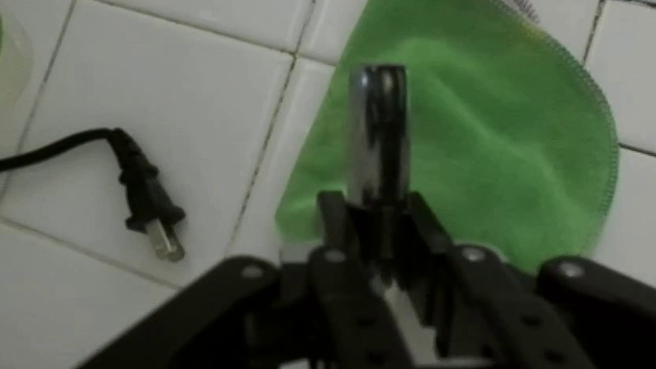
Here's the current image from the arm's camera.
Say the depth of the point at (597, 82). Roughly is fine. 0.24m.
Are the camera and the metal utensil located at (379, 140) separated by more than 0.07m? Yes.
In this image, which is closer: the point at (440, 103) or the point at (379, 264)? The point at (379, 264).
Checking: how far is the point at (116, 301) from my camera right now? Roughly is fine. 0.25m.
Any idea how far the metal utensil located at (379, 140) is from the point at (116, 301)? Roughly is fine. 0.15m.
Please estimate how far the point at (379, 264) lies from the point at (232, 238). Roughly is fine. 0.10m.
